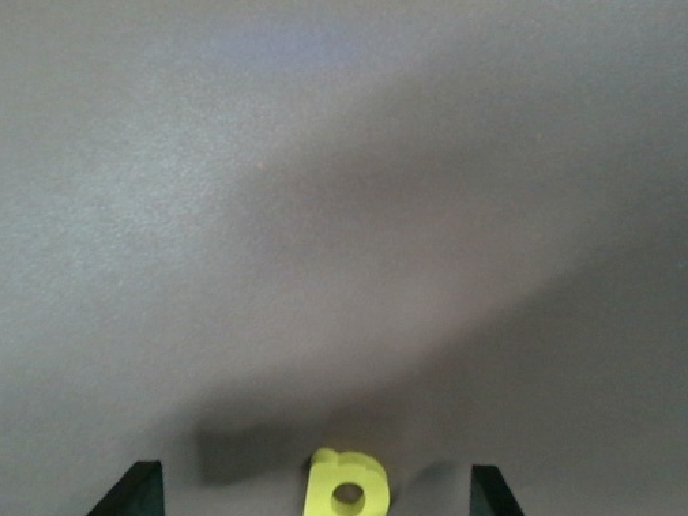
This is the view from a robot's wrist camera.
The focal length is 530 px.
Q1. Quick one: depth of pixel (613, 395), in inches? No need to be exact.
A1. Around 6 inches

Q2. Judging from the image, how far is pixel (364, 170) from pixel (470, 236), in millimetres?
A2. Around 35 millimetres

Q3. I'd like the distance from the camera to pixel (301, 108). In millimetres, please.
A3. Around 144 millimetres

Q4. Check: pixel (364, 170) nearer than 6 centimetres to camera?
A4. No

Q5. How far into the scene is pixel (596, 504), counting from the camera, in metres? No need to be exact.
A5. Around 0.16 metres

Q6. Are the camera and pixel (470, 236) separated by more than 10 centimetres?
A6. Yes

